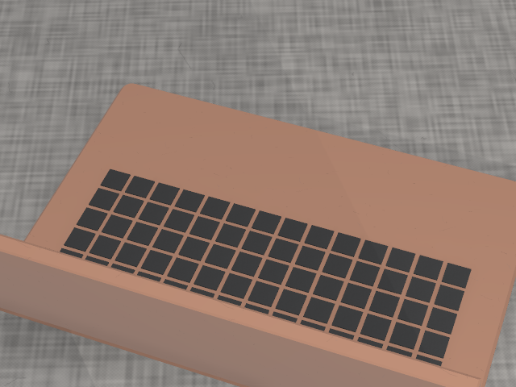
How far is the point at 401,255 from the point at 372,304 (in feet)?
0.148

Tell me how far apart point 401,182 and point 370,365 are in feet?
1.037

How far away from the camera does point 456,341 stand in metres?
0.724

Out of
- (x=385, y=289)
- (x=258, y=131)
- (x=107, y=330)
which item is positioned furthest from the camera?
(x=258, y=131)

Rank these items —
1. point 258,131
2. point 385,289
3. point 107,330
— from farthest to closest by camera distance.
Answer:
point 258,131 > point 385,289 > point 107,330

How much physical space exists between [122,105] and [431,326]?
293mm

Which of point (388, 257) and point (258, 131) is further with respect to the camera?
point (258, 131)

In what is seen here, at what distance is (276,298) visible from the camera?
74.7cm

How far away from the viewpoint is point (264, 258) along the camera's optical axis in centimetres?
76.8

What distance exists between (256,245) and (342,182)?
82mm

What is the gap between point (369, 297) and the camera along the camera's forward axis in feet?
2.450

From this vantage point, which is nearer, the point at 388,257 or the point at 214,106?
the point at 388,257

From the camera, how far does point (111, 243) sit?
0.778 meters

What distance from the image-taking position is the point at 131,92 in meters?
0.873

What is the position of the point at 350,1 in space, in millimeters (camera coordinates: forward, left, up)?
(957, -77, 160)

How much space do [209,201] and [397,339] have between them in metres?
0.168

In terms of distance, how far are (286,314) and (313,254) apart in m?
0.051

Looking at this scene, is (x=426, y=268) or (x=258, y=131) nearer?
(x=426, y=268)

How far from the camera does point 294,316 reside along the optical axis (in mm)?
738

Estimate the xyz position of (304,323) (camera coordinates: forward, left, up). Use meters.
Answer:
(0.733, -0.030, -0.083)

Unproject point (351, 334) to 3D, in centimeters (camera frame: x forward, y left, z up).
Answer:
(72.8, -5.9, -8.9)

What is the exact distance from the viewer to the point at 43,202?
81.9cm

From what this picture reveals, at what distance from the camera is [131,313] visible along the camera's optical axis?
1.947 ft
